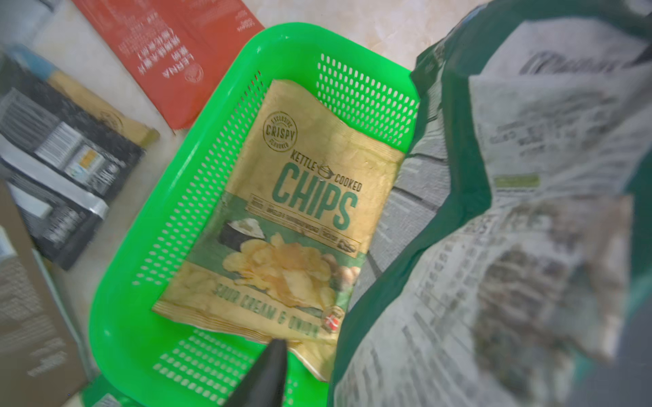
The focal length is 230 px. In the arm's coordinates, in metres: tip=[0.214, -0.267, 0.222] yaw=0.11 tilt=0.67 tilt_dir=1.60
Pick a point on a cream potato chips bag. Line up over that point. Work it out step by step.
Cream potato chips bag: at (263, 280)
Where the gripper would land: (323, 290)
Error right in the picture ~ -0.068 m
Error up in the picture ~ 0.012 m
Picture right, in the arm's axes = (cos(yaw), sin(yaw)) = (cos(0.11), sin(0.11)) = (0.994, 0.110)
Picture up, in the arm's axes = (-sin(yaw), cos(yaw)) = (-0.110, 0.994)
Move = error right * picture right + error up * picture up = -0.068 * (0.994, 0.110) + 0.012 * (-0.110, 0.994) = (-0.069, 0.004) m
Target = tip + move = (0.214, -0.267) + (-0.069, 0.004) = (0.145, -0.263) m
Length of the move = sqrt((-0.069)**2 + 0.004**2) = 0.069 m
Lined up before moving (within 0.02 m)? 0.069 >= 0.02, so no
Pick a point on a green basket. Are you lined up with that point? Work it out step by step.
Green basket: at (170, 363)
Where the gripper would land: (323, 290)
Error right in the picture ~ -0.142 m
Error up in the picture ~ -0.055 m
Picture right, in the arm's axes = (cos(yaw), sin(yaw)) = (cos(0.11), sin(0.11)) = (0.994, 0.110)
Picture up, in the arm's axes = (-sin(yaw), cos(yaw)) = (-0.110, 0.994)
Move = error right * picture right + error up * picture up = -0.142 * (0.994, 0.110) + (-0.055) * (-0.110, 0.994) = (-0.135, -0.070) m
Target = tip + move = (0.214, -0.267) + (-0.135, -0.070) = (0.079, -0.337) m
Length of the move = sqrt((-0.135)**2 + (-0.070)**2) = 0.152 m
Lined up (within 0.02 m)? 0.152 >= 0.02, so no
